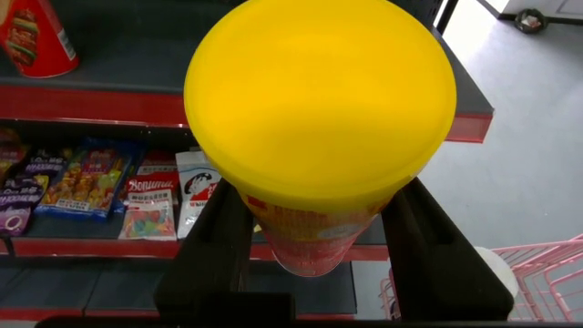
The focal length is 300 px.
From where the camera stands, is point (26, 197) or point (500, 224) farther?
point (500, 224)

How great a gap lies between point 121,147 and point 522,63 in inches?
109.57

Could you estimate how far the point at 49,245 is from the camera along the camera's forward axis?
2.296ft

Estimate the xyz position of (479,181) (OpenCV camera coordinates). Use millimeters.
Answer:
(975, 77, 1588)

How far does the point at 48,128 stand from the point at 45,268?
0.524m

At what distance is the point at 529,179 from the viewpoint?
63.89 inches

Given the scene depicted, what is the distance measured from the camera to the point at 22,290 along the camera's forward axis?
3.305 ft

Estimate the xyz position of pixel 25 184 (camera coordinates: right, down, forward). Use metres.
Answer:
(-0.656, 0.043, 0.759)

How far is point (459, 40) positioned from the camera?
246.5 centimetres

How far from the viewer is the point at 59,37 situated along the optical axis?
1.219ft

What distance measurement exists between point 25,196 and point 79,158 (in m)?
0.140

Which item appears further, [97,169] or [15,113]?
[97,169]

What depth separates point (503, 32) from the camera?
258.5 centimetres

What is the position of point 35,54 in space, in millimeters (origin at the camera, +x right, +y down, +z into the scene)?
(-301, -133, 360)

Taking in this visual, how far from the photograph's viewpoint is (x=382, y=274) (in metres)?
1.168

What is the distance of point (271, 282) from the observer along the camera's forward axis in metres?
1.044

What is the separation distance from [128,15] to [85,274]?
35.93 inches

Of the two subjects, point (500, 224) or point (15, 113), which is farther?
point (500, 224)

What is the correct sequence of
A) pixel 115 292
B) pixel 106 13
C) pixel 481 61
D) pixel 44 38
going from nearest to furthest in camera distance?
1. pixel 44 38
2. pixel 106 13
3. pixel 115 292
4. pixel 481 61

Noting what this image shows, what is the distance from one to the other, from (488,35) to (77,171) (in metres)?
3.007

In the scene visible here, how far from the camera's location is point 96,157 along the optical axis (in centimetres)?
79.5

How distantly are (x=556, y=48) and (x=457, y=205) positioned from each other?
6.892ft

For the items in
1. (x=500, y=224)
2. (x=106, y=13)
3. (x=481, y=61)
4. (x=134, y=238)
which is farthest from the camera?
(x=481, y=61)
